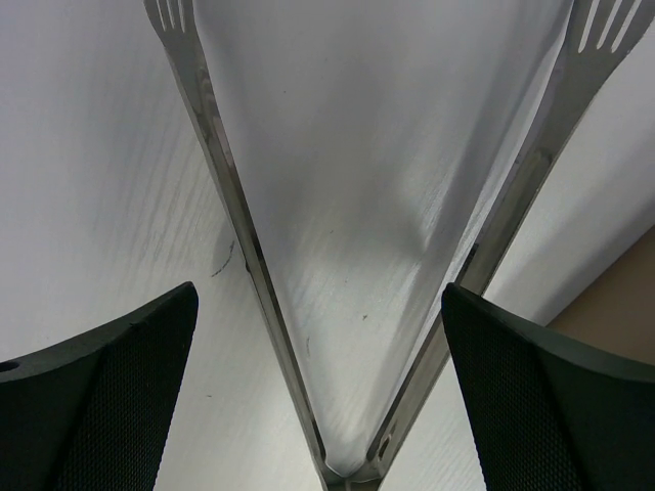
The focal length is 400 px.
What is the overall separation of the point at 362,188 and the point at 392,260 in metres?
0.032

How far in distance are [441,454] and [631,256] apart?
0.132 m

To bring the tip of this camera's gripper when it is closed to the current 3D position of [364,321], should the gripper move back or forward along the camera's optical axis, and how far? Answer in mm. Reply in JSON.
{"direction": "forward", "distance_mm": 25}

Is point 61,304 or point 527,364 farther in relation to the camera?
point 61,304

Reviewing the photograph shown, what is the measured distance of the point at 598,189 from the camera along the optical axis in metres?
0.151

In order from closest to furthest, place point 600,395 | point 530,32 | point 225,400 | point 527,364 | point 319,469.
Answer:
point 600,395
point 527,364
point 530,32
point 225,400
point 319,469

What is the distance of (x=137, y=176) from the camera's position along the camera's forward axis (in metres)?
0.146

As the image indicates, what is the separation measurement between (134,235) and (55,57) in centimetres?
6.4

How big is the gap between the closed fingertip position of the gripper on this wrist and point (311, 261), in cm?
1.8

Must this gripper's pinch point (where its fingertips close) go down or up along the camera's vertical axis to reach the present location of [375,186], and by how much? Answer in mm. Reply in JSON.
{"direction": "up", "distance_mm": 41}

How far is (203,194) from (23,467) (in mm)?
101

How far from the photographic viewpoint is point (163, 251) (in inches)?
6.24

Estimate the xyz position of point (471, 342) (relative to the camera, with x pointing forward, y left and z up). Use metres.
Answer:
(0.124, -0.044, -0.029)

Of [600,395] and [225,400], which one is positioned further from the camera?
[225,400]

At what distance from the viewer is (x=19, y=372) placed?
0.235ft

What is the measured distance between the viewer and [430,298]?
0.170m

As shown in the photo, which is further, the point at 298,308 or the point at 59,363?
the point at 298,308

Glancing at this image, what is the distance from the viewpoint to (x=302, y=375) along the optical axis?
0.610 ft

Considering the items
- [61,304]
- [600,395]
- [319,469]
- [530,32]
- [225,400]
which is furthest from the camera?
[319,469]

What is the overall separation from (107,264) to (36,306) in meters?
0.040

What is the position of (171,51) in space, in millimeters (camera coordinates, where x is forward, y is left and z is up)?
(130, 51, 64)

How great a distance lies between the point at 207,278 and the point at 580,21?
0.161m

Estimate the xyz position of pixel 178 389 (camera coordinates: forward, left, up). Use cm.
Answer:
(13.1, 4.9, -4.6)

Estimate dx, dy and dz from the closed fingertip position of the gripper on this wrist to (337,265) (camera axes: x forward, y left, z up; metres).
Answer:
(0.013, -0.007, 0.011)

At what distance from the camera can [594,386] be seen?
68mm

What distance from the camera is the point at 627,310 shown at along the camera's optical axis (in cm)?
14.9

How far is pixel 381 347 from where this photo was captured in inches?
7.09
